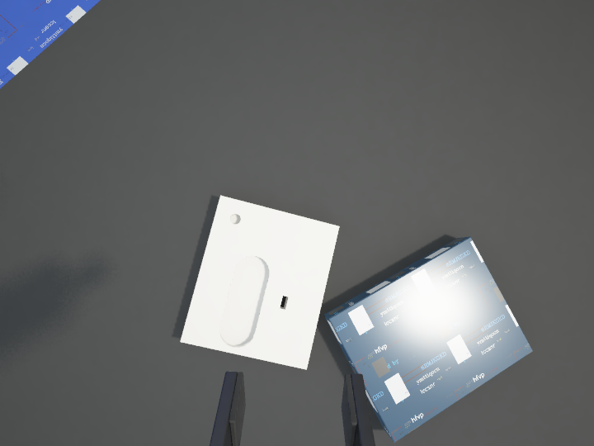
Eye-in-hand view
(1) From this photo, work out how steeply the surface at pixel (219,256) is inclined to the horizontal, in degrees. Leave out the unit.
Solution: 0
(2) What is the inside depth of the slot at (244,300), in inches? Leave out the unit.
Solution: 0.3
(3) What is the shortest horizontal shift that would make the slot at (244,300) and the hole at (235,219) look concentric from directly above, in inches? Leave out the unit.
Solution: 3.2
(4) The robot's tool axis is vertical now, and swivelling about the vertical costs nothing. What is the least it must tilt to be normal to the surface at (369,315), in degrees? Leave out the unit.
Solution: 0
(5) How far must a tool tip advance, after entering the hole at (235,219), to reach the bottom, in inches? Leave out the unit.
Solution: 0.3
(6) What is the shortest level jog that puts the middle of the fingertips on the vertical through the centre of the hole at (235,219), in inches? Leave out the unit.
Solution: 3.5
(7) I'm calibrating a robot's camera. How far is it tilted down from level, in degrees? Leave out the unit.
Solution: 81
